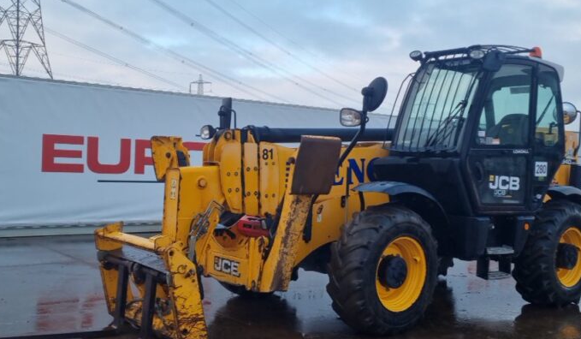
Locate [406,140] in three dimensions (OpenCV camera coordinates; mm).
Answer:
(1135, -280, 6588)

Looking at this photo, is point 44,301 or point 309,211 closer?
point 309,211

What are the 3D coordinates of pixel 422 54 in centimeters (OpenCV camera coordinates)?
(132, -115, 676)

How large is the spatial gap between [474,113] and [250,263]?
2477mm

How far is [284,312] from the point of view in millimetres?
6541

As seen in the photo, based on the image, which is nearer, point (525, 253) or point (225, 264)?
point (225, 264)

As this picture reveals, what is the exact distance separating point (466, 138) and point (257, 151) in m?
1.91

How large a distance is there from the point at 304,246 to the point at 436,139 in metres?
1.67

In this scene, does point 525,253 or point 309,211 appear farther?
point 525,253

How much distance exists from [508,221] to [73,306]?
4.35 meters

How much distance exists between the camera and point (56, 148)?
11427 mm

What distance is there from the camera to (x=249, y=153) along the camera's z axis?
5807mm

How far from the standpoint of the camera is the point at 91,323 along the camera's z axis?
19.6ft

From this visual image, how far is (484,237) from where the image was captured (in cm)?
614

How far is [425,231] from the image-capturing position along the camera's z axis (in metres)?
5.71

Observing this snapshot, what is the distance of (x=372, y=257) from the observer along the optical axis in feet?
17.4

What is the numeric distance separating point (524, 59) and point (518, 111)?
1.66ft

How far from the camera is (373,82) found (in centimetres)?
569

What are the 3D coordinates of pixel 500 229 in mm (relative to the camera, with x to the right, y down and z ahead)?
(2057, 590, 6618)

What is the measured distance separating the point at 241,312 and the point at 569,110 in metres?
4.18

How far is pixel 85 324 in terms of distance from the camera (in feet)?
19.4
